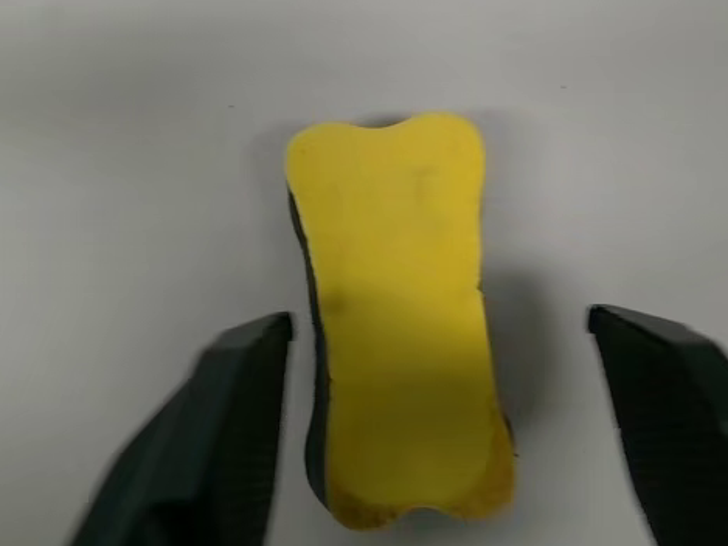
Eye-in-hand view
Prompt: Distance from the surface at <121, 117> to the eraser at <396, 326> in centimeters?
Response: ~7.7 cm

Prompt: Distance from the surface at <604, 222> to the surface at <391, 22> in centimeters?
Response: ~6.3 cm

Prompt: Distance from the surface at <544, 58> to the surface at <398, 512> in centimeters?
Response: ~9.8 cm

